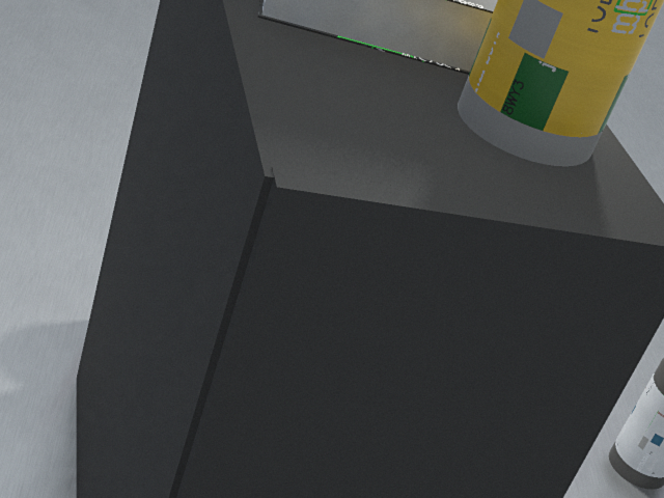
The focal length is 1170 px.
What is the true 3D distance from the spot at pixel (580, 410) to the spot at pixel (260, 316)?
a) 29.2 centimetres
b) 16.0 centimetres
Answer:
b) 16.0 centimetres
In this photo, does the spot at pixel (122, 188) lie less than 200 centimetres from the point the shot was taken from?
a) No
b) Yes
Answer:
b) Yes
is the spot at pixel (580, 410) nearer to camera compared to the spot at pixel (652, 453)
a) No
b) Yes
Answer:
b) Yes
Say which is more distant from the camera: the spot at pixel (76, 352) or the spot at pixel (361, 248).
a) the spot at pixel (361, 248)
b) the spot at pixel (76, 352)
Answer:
b) the spot at pixel (76, 352)
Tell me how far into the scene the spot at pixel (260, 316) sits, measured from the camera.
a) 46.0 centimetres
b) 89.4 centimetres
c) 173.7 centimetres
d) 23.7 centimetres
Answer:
a) 46.0 centimetres
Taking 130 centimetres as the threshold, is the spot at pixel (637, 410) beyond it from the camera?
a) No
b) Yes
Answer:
a) No
